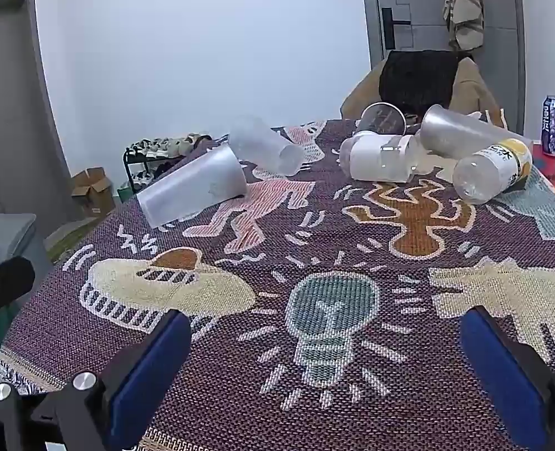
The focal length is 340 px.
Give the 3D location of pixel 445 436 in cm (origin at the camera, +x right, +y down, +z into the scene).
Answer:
(9.5, 13.0, 15.9)

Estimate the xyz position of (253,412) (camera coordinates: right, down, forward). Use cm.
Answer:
(-2.0, 12.7, 20.7)

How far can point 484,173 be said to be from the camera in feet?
1.17

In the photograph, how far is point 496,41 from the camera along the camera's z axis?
1376 millimetres

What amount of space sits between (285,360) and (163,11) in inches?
88.88

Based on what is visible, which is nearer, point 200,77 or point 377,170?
point 377,170

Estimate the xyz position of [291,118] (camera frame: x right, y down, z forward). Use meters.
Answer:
(0.077, -0.635, 1.965)

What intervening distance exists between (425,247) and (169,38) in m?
2.15

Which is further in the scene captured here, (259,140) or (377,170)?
(259,140)

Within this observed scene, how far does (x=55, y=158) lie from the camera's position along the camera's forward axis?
7.969ft

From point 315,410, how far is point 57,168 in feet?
9.97

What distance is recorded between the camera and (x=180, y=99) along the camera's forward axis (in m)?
2.08

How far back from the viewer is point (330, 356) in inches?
9.41

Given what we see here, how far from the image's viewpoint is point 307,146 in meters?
0.68

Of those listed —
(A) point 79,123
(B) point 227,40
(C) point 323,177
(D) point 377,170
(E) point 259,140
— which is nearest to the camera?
(D) point 377,170

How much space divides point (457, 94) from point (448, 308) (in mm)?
879

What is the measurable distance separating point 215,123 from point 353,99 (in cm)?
116.8

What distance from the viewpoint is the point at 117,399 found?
7.1cm

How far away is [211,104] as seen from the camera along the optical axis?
204.9 cm

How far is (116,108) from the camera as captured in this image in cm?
224.3

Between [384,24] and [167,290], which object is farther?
[384,24]

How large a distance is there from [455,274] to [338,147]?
431 mm

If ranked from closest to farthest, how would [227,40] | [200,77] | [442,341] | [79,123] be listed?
[442,341], [227,40], [200,77], [79,123]
